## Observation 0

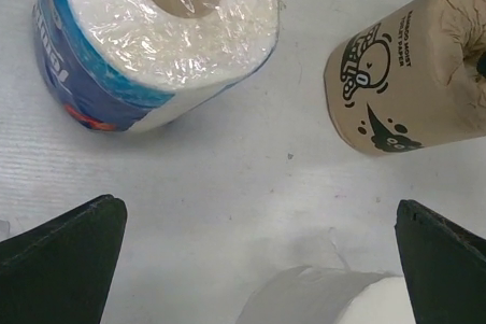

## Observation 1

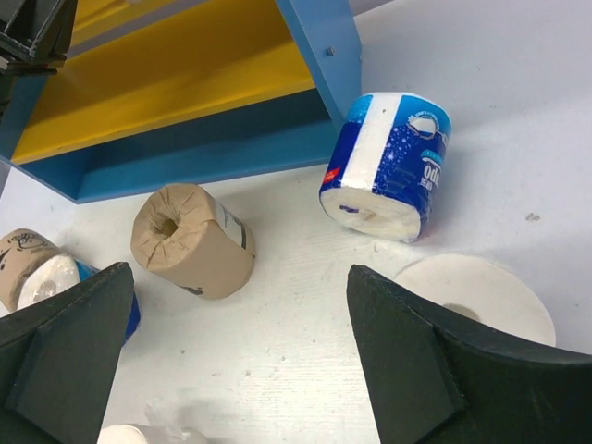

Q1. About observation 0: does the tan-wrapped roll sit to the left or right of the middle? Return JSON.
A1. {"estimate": "right"}

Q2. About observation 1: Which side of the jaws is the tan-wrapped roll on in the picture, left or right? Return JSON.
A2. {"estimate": "left"}

